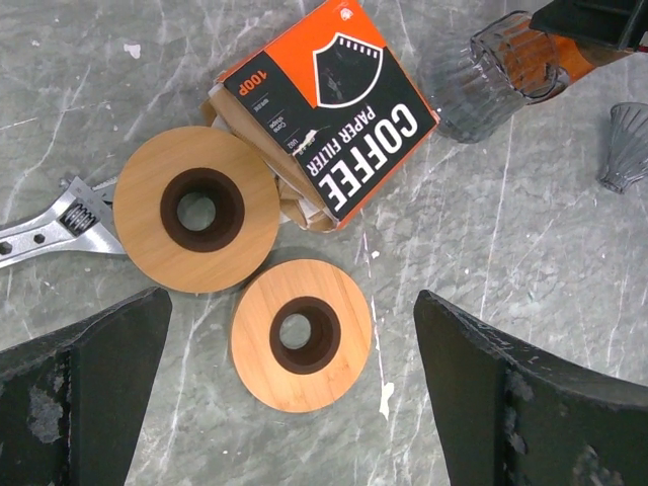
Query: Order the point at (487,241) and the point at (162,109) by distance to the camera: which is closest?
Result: the point at (162,109)
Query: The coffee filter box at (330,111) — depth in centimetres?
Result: 33 cm
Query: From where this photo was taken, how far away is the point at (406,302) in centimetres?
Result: 42 cm
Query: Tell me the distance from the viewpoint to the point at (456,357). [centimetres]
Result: 11 cm
